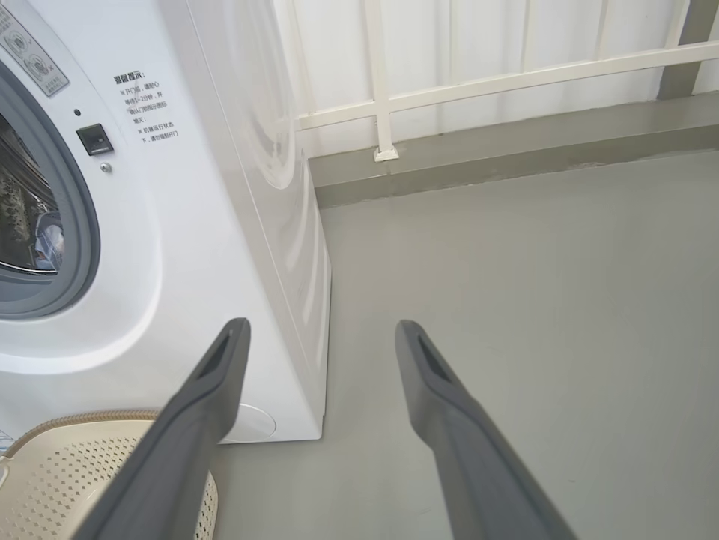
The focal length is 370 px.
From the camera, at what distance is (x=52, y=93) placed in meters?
0.241

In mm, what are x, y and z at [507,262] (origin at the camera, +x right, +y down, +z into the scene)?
(294, -14, 788)

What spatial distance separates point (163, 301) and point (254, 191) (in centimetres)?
14.1

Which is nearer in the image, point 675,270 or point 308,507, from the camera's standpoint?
point 308,507

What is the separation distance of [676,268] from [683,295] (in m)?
0.071

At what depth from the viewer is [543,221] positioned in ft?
2.900

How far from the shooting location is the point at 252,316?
36.1 cm

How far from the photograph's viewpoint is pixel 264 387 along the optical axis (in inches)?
16.97

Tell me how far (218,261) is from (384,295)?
478 millimetres

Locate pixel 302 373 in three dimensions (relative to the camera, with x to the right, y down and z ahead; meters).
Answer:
(-0.068, 0.126, 0.452)

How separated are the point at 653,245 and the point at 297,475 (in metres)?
0.761

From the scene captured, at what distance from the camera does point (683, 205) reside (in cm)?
84.6

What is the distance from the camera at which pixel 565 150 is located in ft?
3.368

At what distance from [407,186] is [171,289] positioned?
83.8cm

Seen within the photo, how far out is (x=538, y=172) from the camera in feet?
3.466

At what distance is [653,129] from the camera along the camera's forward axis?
1016mm

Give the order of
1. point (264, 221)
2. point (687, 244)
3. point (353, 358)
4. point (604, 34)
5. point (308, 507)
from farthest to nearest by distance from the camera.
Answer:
point (604, 34) > point (687, 244) > point (353, 358) > point (308, 507) > point (264, 221)

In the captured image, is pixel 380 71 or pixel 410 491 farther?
pixel 380 71

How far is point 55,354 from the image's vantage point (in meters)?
0.412

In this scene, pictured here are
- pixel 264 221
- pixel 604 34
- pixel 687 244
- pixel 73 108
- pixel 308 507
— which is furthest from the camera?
pixel 604 34

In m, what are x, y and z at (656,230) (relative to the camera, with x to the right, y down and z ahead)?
(0.585, -0.078, 0.796)

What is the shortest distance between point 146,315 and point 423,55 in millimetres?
991

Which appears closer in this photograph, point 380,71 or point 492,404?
point 492,404
